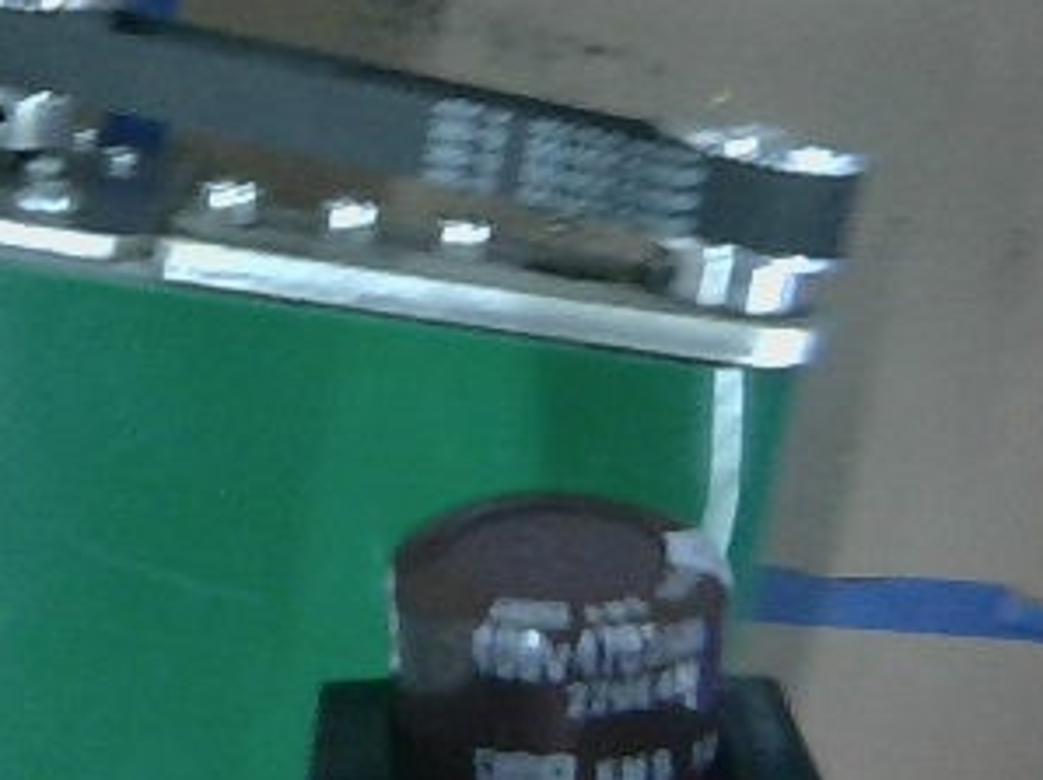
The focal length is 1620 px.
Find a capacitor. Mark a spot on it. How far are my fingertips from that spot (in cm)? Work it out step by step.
Where the fingertips would meet: at (547, 779), depth ≈ 16.0 cm
Capacitor: at (561, 620), depth ≈ 13.2 cm
Ahead = object depth - fingertip depth = 13.2 - 16.0 = -2.8 cm
Right of the fingertips ≈ -0.1 cm
Down from the fingertips ≈ -2.3 cm
Distance = √(ahead² + right² + down²) = √((-2.8)² + (-0.1)² + (-2.3)²) = 3.6 cm
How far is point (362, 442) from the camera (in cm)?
19.0
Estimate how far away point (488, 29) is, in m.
0.248
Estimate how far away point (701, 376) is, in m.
0.192
